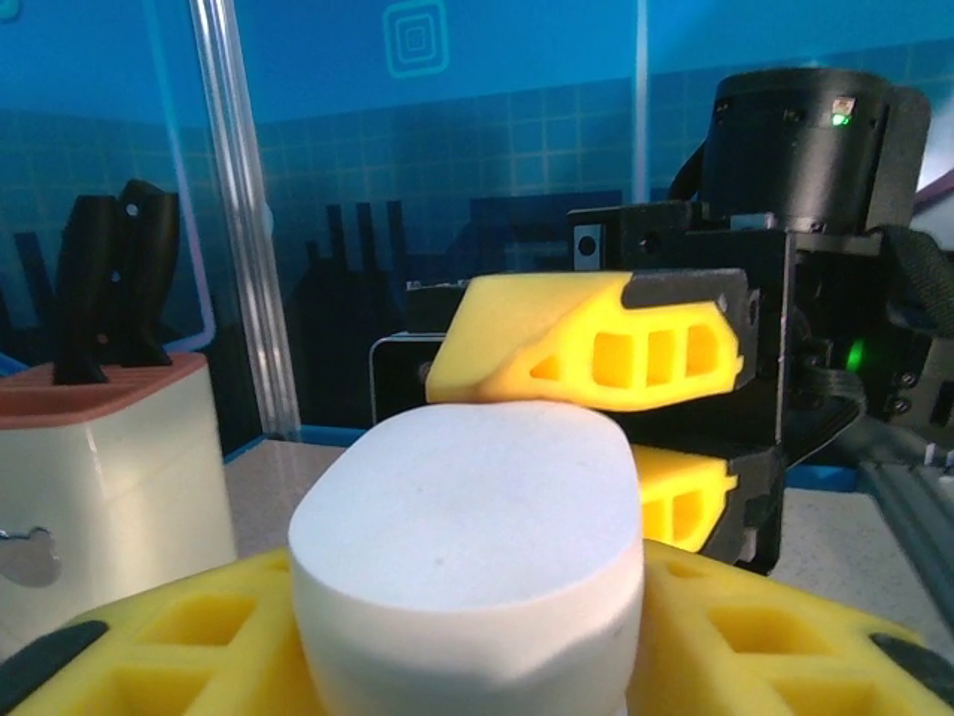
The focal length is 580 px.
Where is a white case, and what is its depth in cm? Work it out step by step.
Pixel: (462, 552)
Edge pixels: (291, 559), (643, 559)
Apparent size = 643 - 291 = 352 px
Actual size ≈ 3.6 cm
Distance = focal length · actual size / apparent size = 580 · 3.6 / 352 = 5.9 cm
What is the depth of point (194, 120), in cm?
69.8
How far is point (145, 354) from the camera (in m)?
0.395
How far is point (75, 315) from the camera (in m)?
0.353
